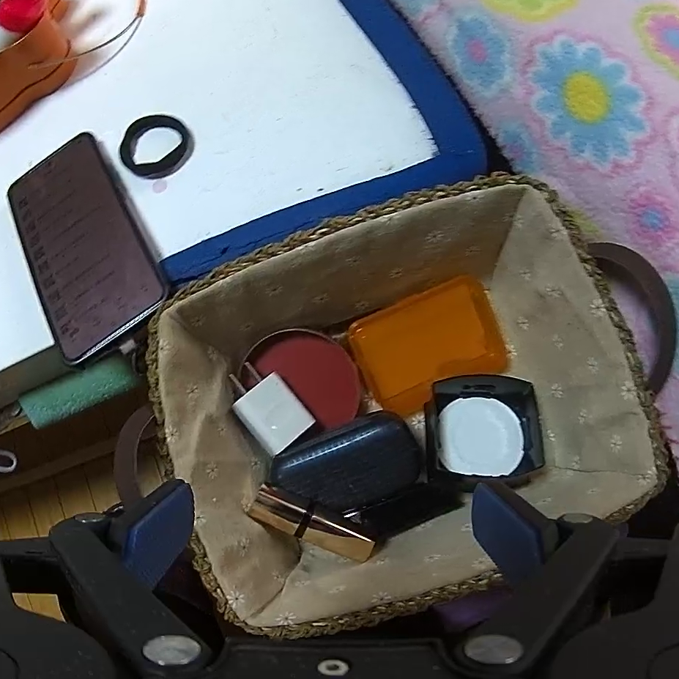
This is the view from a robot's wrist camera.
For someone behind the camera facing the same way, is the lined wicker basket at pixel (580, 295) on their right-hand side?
yes

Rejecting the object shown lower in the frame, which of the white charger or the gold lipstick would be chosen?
the white charger

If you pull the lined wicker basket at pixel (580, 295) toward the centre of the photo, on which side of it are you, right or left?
left

